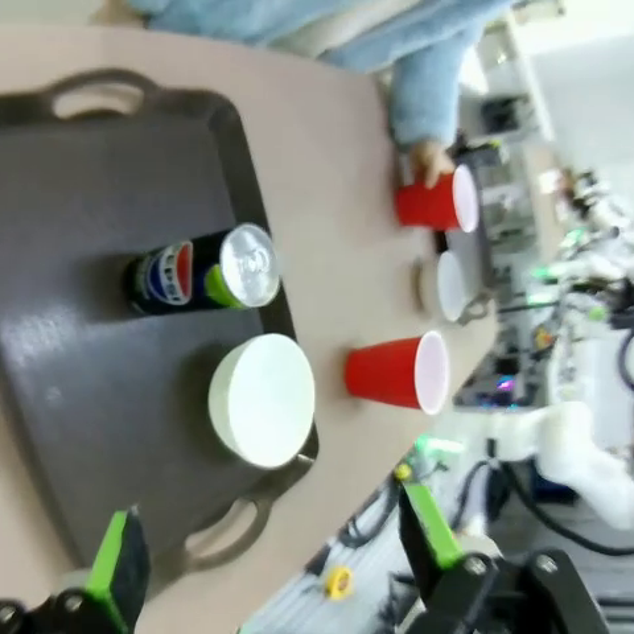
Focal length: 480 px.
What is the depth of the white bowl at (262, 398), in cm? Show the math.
Real size ≈ 11.0 cm
Edges: (261, 334), (261, 468)
Size in pixels = 468 - 334 = 134 px
Distance = focal length · real size / size in pixels = 480 · 11.0 / 134 = 39.4 cm
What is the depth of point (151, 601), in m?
0.359
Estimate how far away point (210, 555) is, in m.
0.376
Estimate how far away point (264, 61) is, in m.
0.509
